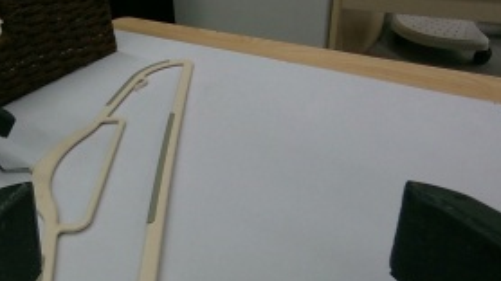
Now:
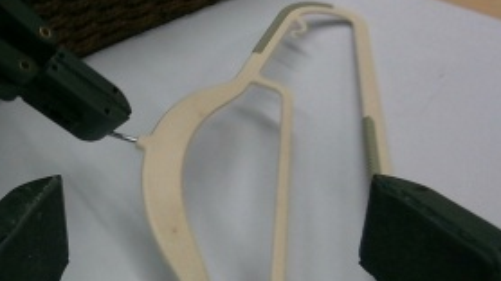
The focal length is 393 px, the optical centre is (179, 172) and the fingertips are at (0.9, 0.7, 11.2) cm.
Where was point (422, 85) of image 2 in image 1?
[198, 96]
